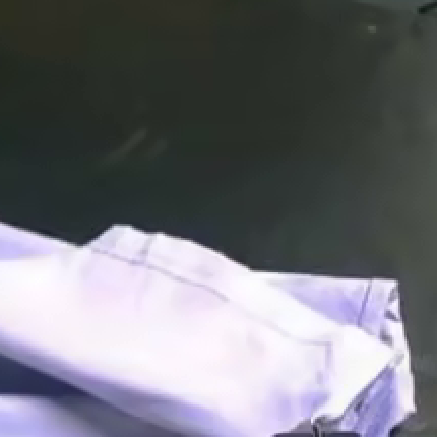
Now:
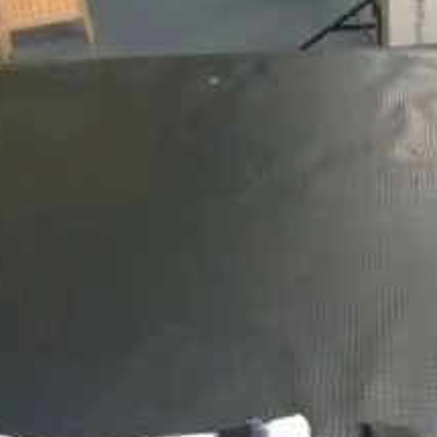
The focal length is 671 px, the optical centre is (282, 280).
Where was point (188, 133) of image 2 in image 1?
[341, 70]
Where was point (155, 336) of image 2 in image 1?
[288, 224]
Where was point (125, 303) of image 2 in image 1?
[268, 193]
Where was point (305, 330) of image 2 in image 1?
[404, 253]
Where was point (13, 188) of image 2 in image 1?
[190, 75]
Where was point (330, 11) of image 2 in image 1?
out of view
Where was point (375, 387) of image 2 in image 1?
out of view
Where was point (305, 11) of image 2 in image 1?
out of view
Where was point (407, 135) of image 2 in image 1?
out of view
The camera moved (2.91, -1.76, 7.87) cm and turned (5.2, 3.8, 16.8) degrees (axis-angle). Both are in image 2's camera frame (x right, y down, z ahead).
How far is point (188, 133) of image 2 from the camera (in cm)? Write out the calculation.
Match in image 1: (341, 70)
Lens distortion: small
Without the rotation = (341, 70) rotated by (-5.2, -3.8, -16.8) degrees = (243, 133)
Shift in x = 243 - 188 = 55 px
Pixels from centre = 243 - 282 = -39 px
Depth = (focal length * move right - pixels from centre * move ahead) / shift = (671 * 2.91 - (-39) * 7.87) / 55 = (1952.61 - (-306.93)) / 55 = 2259.54 / 55 = 41.1 cm
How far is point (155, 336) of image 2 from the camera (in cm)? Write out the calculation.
Match in image 1: (288, 224)
Lens distortion: small
Without the rotation = (288, 224) rotated by (-5.2, -3.8, -16.8) degrees = (237, 291)
Shift in x = 237 - 155 = 82 px
Pixels from centre = 237 - 282 = -45 px
Depth = (focal length * move right - pixels from centre * move ahead) / shift = (671 * 2.91 - (-45) * 7.87) / 82 = (1952.61 - (-354.15)) / 82 = 2306.76 / 82 = 28.1 cm
